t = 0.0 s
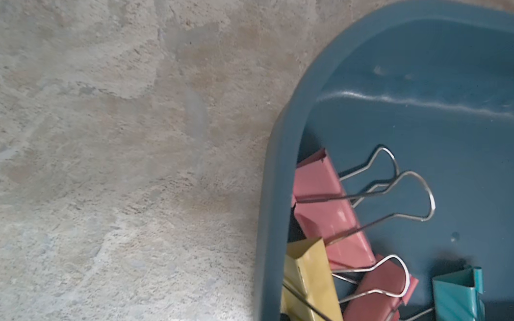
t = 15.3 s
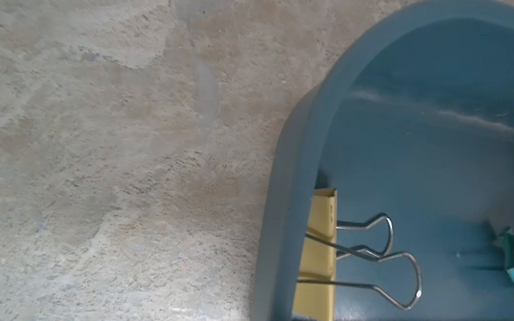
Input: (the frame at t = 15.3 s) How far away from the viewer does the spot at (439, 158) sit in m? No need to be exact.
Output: 0.15
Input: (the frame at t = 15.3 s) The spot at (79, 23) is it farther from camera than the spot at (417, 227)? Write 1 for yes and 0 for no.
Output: 0
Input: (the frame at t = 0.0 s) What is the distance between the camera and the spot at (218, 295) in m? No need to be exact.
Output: 0.15
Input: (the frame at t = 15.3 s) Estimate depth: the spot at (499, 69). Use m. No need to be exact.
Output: 0.12
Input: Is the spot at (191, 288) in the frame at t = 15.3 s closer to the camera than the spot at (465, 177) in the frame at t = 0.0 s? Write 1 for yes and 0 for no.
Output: 1
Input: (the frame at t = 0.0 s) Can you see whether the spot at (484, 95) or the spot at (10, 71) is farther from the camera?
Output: spot at (484, 95)
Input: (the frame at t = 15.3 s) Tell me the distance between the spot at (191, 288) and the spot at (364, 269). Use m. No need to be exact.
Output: 0.08
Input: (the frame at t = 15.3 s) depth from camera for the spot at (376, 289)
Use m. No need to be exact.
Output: 0.15
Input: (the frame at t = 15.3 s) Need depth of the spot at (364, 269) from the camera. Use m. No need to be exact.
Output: 0.15
